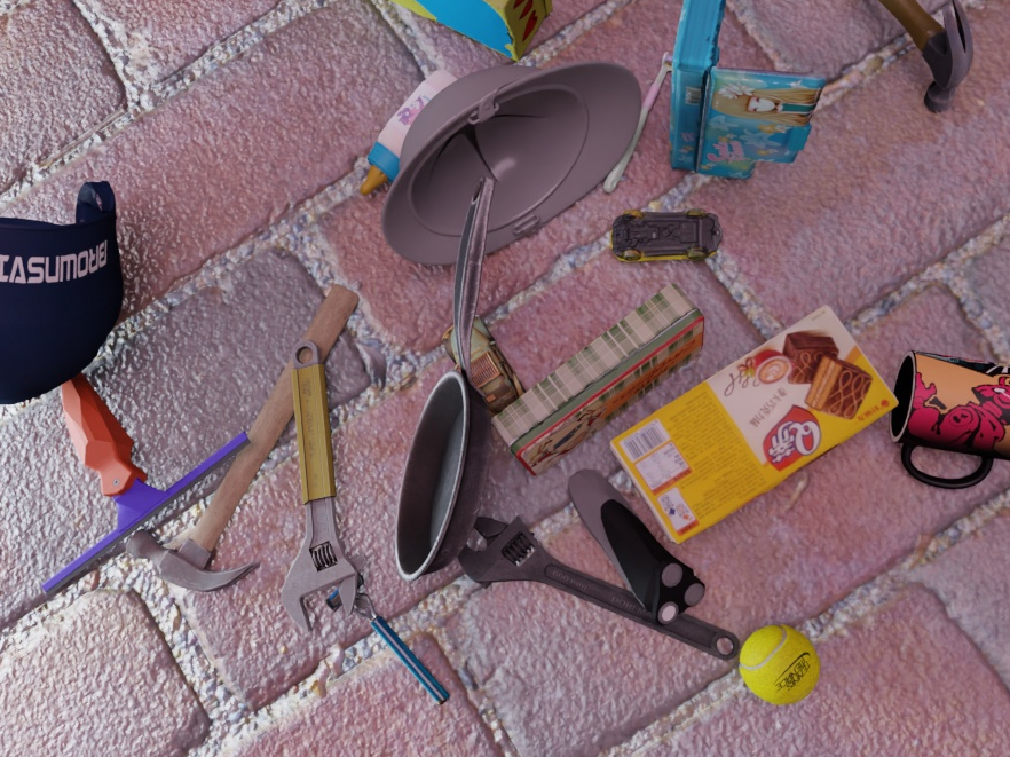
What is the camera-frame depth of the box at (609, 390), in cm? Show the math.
Edges: (510, 450), (698, 308)
Actual size across the line of sight: about 21.2 cm
Size in the image = sqrt((698 - 510)^2 + (450 - 308)^2) = 236 px
Focal length: about 1050 px
Depth = focal length * actual size / size in the image = 1050 * 21.2 / 236 = 94.3 cm
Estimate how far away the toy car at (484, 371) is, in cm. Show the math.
Edges: (451, 326), (503, 409)
Actual size across the line of sight: about 9.3 cm
Size in the image = sqrt((503 - 451)^2 + (409 - 326)^2) = 98 px
Depth = focal length * actual size / size in the image = 1050 * 9.3 / 98 = 99.6 cm
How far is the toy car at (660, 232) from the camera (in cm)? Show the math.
Edges: (611, 236), (722, 235)
Actual size across the line of sight: about 10.6 cm
Size in the image = sqrt((722 - 611)^2 + (236 - 235)^2) = 111 px
Depth = focal length * actual size / size in the image = 1050 * 10.6 / 111 = 100.3 cm
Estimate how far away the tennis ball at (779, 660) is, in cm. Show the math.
Edges: (738, 665), (820, 664)
Actual size across the line of sight: about 7.0 cm
Size in the image = sqrt((820 - 738)^2 + (665 - 664)^2) = 82 px
Depth = focal length * actual size / size in the image = 1050 * 7.0 / 82 = 89.6 cm
